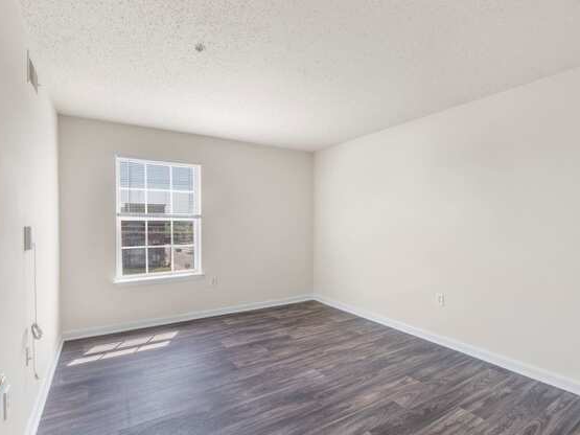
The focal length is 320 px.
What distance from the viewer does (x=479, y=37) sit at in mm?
2112

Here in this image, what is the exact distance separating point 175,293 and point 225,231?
105 centimetres

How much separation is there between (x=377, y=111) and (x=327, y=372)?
8.85 ft

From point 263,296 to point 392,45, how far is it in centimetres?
379

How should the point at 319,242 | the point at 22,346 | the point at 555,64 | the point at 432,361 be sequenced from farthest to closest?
the point at 319,242, the point at 432,361, the point at 555,64, the point at 22,346

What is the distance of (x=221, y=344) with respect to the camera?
345 centimetres

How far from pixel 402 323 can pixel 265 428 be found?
2.34m

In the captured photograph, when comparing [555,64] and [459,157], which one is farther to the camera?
[459,157]

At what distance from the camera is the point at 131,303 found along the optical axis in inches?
155

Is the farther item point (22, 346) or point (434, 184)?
point (434, 184)

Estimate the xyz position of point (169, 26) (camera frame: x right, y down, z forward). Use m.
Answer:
(-0.75, -1.20, 2.01)

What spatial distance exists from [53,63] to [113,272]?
7.57 feet

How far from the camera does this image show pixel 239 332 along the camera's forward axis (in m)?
3.82

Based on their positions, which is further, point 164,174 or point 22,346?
point 164,174

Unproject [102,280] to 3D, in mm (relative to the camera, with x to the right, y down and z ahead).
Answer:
(-2196, 744, 3780)

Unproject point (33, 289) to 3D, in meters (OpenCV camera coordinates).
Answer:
(-1.73, 0.49, 2.18)

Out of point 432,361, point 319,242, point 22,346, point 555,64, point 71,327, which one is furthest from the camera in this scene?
point 319,242

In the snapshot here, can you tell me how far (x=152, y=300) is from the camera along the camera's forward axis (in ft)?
13.3

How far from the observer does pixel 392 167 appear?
402 centimetres

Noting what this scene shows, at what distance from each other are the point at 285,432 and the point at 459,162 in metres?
2.92

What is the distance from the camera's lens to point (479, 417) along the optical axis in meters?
2.17

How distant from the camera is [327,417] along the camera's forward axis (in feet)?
7.20

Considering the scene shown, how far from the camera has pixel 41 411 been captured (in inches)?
88.5
